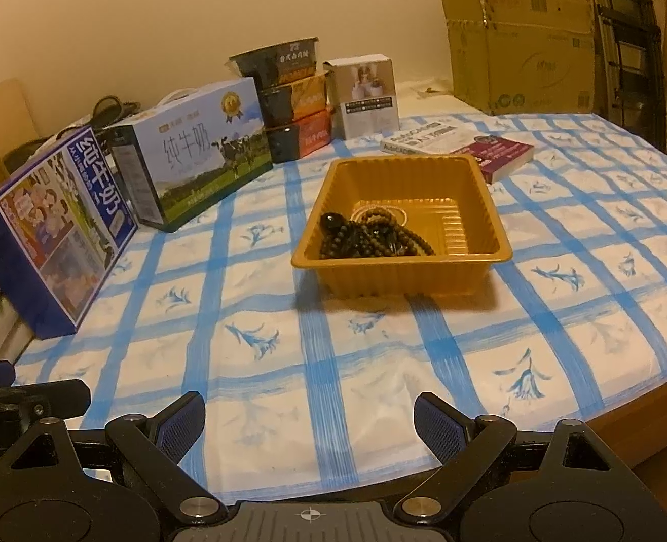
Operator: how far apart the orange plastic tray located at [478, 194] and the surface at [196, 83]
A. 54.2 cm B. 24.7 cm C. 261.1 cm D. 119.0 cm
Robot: D
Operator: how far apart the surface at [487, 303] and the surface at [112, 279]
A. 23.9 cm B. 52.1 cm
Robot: B
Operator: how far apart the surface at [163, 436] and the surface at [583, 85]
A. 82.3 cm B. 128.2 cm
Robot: B
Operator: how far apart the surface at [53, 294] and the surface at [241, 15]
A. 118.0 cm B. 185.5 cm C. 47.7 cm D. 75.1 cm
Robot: A
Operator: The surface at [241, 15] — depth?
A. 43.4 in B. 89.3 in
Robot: A
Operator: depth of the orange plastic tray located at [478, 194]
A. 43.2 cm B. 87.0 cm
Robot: A
